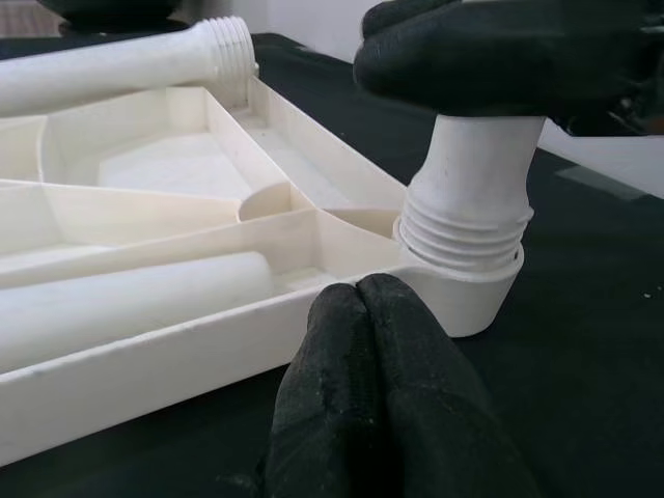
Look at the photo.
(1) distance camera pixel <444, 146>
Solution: I'd estimate 15.6 cm.
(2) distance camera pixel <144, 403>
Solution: I'd estimate 14.5 cm.
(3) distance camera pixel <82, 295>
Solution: I'd estimate 15.7 cm.
